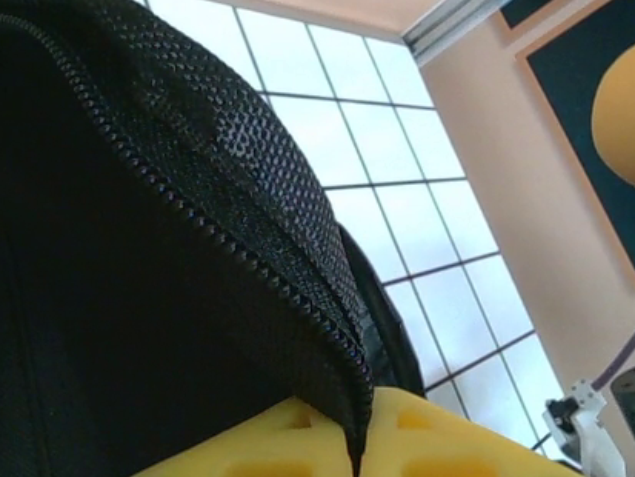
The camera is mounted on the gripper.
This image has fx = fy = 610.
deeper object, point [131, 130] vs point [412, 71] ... point [412, 71]
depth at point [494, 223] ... 80.6 cm
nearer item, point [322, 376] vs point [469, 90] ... point [322, 376]
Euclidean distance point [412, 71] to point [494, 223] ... 22.9 cm
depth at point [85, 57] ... 8.5 cm
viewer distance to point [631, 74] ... 68.2 cm
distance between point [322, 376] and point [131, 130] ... 4.1 cm
